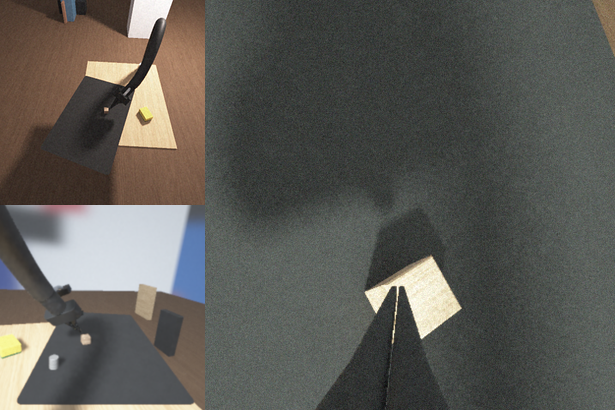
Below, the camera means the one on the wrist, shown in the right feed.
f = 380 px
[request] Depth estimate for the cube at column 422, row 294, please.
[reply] About 18 centimetres.
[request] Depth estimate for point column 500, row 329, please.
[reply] About 22 centimetres.
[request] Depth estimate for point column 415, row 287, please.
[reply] About 18 centimetres.
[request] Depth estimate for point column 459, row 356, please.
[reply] About 21 centimetres.
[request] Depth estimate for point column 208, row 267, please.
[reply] About 17 centimetres.
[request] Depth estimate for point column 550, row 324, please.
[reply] About 24 centimetres.
